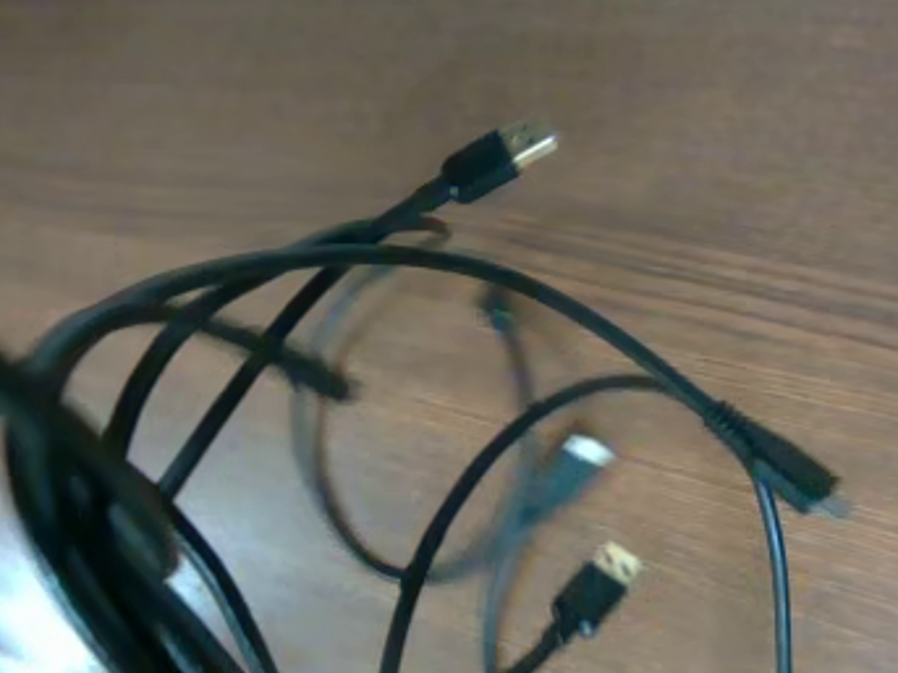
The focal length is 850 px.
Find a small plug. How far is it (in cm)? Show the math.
Pixel: (595, 587)
Opposite edges: (559, 635), (626, 551)
Size in pixels = sqrt((626 - 559)**2 + (635 - 551)**2) = 107 px
Real size ~ 5.0 cm
Depth = focal length * real size / size in pixels = 850 * 5.0 / 107 = 39.7 cm
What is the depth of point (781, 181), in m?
0.388
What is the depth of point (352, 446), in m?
0.461
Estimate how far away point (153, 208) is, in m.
0.545
